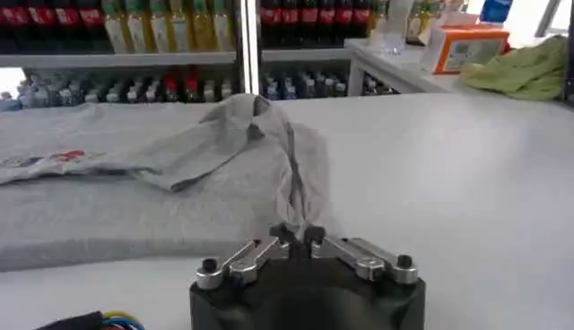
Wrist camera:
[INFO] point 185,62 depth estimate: 1050 mm
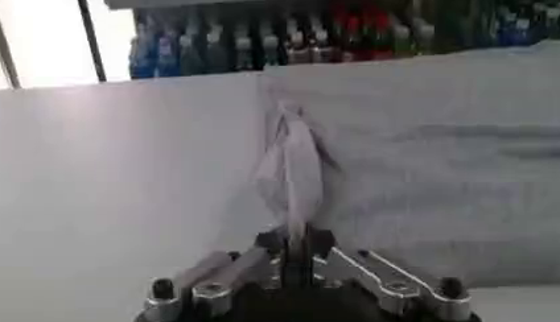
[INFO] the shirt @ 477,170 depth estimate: 274 mm
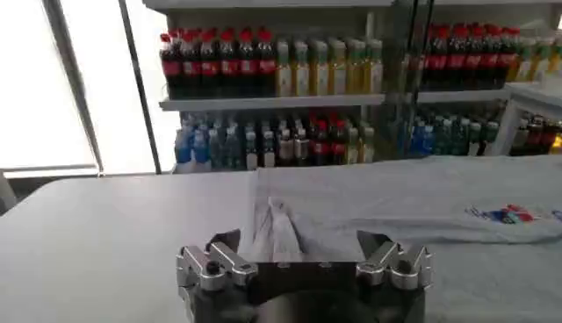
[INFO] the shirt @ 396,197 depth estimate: 370 mm
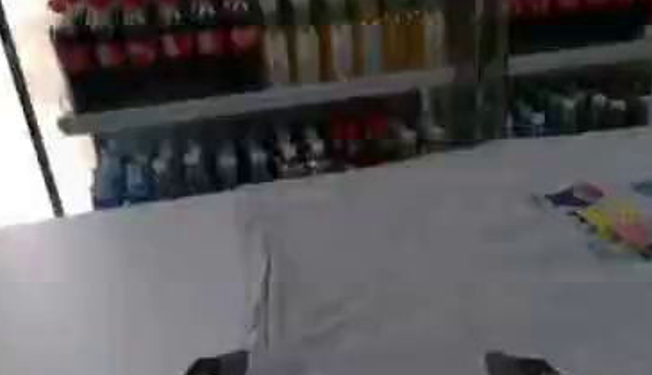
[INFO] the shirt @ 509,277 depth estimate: 411 mm
